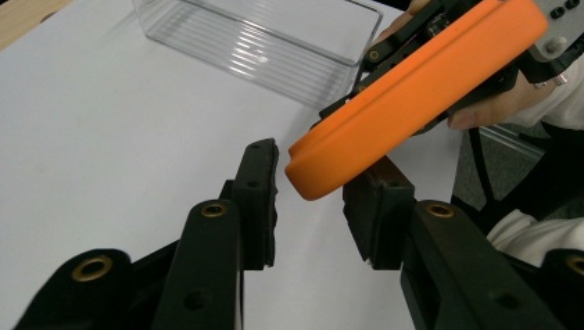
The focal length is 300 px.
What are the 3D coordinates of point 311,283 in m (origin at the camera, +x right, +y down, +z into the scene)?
(0.016, 0.098, 0.248)

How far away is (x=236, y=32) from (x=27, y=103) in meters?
0.24

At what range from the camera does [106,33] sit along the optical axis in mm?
356

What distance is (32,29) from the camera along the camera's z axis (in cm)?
34.5

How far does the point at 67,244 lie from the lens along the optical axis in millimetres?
240

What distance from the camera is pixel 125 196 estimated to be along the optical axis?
0.27m

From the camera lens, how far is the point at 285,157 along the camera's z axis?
0.30 metres

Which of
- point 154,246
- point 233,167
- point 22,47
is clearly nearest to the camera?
point 154,246

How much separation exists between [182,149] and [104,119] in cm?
8.6

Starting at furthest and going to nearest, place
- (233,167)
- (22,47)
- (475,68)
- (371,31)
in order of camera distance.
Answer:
(371,31), (22,47), (233,167), (475,68)

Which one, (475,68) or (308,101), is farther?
(308,101)

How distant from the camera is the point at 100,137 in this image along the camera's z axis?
290 millimetres

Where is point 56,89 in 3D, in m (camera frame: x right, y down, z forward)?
(-0.245, -0.079, 0.311)

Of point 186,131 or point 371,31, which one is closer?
point 186,131

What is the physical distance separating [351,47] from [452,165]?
19.5cm

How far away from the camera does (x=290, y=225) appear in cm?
27.1

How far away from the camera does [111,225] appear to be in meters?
0.25

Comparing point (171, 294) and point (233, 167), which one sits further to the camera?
point (233, 167)

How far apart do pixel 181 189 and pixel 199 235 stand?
0.22 m

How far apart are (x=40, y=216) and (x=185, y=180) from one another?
0.12m

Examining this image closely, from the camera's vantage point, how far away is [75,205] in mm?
256

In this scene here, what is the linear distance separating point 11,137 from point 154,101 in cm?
13.0

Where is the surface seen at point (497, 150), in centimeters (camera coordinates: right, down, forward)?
(83.7, -5.9, 122.0)
